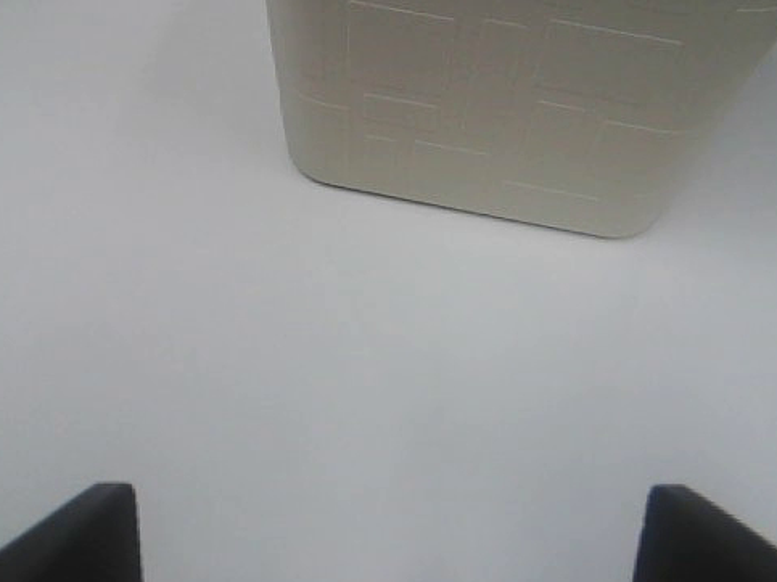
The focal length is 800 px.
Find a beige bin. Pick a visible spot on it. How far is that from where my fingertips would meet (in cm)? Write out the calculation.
Where the fingertips would meet: at (390, 541), depth ≈ 12.0 cm
Beige bin: at (518, 103), depth ≈ 31.6 cm
Ahead = object depth - fingertip depth = 31.6 - 12.0 = 19.6 cm
Right of the fingertips ≈ 5.0 cm
Down from the fingertips ≈ -12.1 cm
Total distance = √(ahead² + right² + down²) = √(19.6² + 5.0² + (-12.1)²) = 23.6 cm
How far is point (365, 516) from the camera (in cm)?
29.6
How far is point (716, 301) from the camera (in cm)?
37.2
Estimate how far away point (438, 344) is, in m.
0.346
